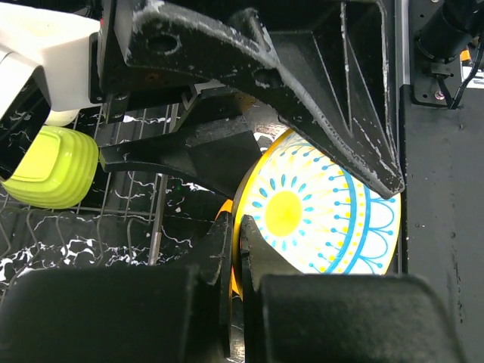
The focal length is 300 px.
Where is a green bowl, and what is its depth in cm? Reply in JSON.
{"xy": [53, 178], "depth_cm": 32.5}
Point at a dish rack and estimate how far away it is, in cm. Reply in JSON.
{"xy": [113, 228], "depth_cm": 37.4}
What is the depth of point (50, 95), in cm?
12.8
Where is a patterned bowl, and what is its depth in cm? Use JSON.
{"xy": [318, 215], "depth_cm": 18.3}
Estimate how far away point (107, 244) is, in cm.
36.9
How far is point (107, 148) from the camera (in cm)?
16.7
